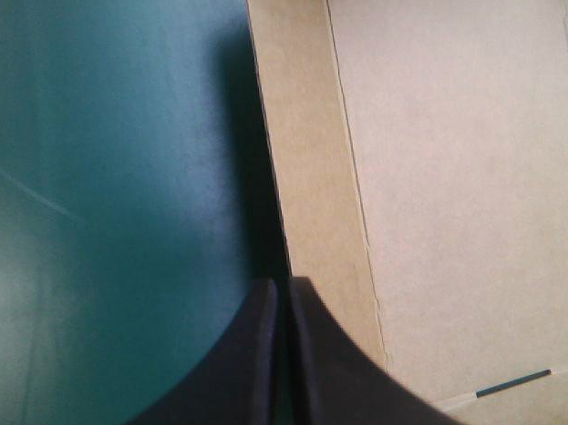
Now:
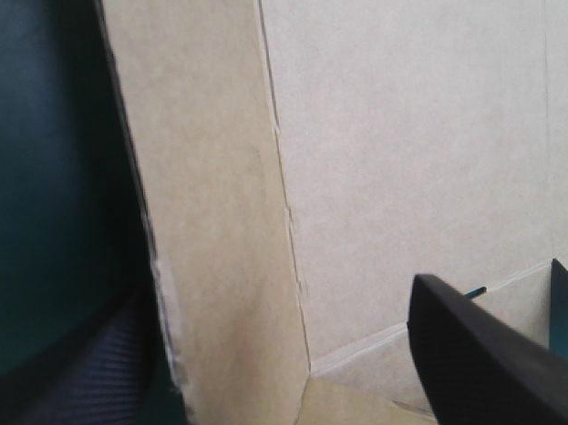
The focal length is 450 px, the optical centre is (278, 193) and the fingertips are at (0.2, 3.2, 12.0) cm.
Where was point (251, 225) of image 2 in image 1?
[349, 312]
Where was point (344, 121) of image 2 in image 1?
[416, 240]
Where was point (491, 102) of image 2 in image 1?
[542, 221]
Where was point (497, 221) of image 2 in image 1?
[557, 315]
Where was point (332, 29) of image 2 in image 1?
[405, 182]
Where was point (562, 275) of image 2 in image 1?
out of view
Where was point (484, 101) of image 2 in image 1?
[535, 220]
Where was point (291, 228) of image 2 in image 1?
[379, 314]
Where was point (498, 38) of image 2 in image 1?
[542, 173]
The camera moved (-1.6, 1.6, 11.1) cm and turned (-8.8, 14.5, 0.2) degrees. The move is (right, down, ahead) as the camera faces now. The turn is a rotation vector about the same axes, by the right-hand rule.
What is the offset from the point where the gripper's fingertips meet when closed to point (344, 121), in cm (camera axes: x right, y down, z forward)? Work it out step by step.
Same point in image 1: (416, 240)
Lens distortion: small
Without the rotation = (416, 240) rotated by (8.8, -14.5, -0.2) degrees = (298, 170)
Parallax in y = 170 - 121 = 49 px
Pixels from centre = 170 - 193 = -23 px
Depth = (focal length * move down - pixels from centre * move ahead) / parallax = (450 * 1.6 - (-23) * 11.1) / 49 = (720 - (-255.3)) / 49 = 975.3 / 49 = 19.9 cm
Right of the camera = (x - centre x) * depth / focal length = (344 - 278) * 19.9 / 450 = 2.9 cm
Down from the camera = (y - centre y) * depth / focal length = (121 - 193) * 19.9 / 450 = -3.2 cm
Offset = (right, down, depth) - fingertips = (2.9, -3.2, 19.9) - (0.2, 3.2, 12.0) = (2.7, -6.4, 7.9) cm
Would closing now pinch that exact spot? no
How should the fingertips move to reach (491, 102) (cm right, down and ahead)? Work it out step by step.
Same point in image 1: (542, 221)
Lens distortion: small
Without the rotation = (542, 221) rotated by (8.8, -14.5, -0.2) degrees = (406, 151)
Parallax in x = 406 - 491 = -85 px
Pixels from centre = 406 - 278 = 128 px
Depth = (focal length * move right - pixels from centre * move ahead) / parallax = (450 * (-1.6) - 128 * 11.1) / (-85) = (-720 - 1420.8) / (-85) = -2140.8 / (-85) = 25.2 cm
Right of the camera = (x - centre x) * depth / focal length = (491 - 278) * 25.2 / 450 = 11.9 cm
Down from the camera = (y - centre y) * depth / focal length = (102 - 193) * 25.2 / 450 = -5.1 cm
Offset = (right, down, depth) - fingertips = (11.9, -5.1, 25.2) - (0.2, 3.2, 12.0) = (11.7, -8.3, 13.2) cm
Would closing now pinch that exact spot? no
